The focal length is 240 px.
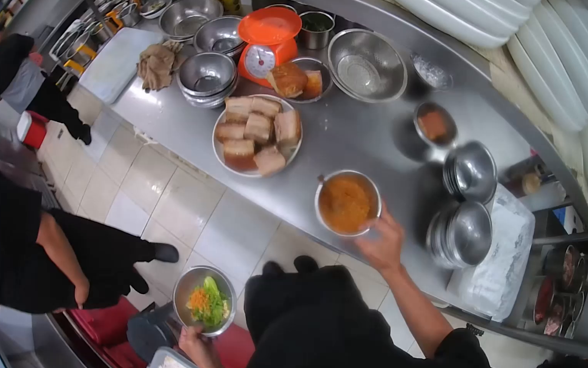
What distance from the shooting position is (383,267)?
1.227 ft

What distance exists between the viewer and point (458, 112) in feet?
2.05

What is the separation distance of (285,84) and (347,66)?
0.673 ft

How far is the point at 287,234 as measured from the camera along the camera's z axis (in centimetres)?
124.0

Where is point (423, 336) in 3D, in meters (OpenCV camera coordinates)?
(0.224, 0.270, 0.305)

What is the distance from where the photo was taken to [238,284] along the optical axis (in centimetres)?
127.4

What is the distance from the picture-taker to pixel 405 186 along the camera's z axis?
0.58 m

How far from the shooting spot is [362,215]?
1.493 ft

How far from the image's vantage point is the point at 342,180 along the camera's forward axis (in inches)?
19.28

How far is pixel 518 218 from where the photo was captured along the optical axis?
1.646 ft

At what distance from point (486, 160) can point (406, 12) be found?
469 millimetres

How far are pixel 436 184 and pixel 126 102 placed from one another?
3.514ft

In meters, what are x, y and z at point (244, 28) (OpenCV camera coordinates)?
(-0.131, -0.395, 0.495)

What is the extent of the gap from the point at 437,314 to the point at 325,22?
0.85 m

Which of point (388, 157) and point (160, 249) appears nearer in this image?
point (388, 157)

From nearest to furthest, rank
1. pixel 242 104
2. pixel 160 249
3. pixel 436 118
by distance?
pixel 242 104 < pixel 436 118 < pixel 160 249

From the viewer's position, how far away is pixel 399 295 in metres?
0.35

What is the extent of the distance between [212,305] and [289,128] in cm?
43.1

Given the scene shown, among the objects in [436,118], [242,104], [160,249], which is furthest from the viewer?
[160,249]

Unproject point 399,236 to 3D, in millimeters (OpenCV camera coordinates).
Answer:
(185, 93, 379)

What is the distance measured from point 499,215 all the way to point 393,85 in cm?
53.3

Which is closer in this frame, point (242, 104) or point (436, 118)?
point (242, 104)
